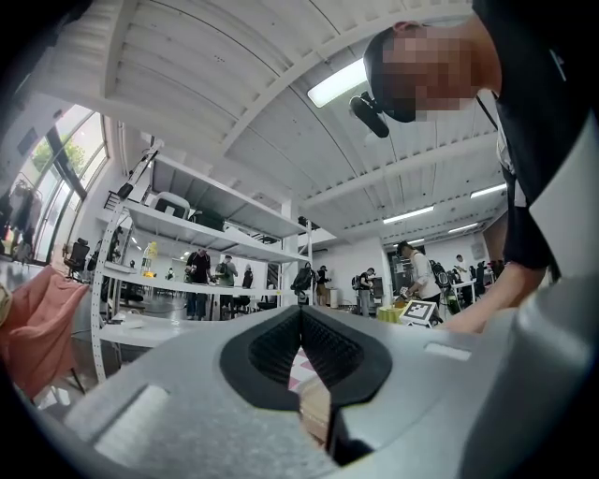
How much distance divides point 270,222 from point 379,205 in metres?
2.497

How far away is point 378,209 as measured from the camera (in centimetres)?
301.7

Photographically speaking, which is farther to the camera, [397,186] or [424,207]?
[424,207]

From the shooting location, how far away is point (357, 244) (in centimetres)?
424.8

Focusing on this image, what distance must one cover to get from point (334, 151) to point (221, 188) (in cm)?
161.7

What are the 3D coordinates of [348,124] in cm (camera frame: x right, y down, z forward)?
(61.8, -141.0, 141.8)

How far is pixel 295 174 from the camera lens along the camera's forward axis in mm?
2300

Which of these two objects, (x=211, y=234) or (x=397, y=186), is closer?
(x=211, y=234)

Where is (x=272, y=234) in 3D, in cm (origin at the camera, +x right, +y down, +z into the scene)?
(-40.9, -6.3, 219.9)

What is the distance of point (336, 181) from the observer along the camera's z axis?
240.8 cm

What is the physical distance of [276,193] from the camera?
7.916ft

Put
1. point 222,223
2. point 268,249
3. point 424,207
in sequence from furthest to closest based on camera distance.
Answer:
point 424,207
point 268,249
point 222,223

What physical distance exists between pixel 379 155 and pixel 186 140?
2691mm

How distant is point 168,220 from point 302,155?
6.172 feet

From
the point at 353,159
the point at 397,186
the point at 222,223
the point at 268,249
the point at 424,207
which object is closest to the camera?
the point at 222,223

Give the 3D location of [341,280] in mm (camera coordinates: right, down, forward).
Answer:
(1324, 1312, 4212)

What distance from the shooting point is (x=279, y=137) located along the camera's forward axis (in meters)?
1.662

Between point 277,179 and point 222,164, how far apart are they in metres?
0.976

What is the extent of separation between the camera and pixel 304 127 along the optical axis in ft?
4.969

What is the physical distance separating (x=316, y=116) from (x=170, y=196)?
173.5 cm

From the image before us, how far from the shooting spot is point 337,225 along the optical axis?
3772 millimetres

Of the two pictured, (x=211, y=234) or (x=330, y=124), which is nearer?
(x=211, y=234)

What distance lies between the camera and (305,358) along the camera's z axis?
0.479m
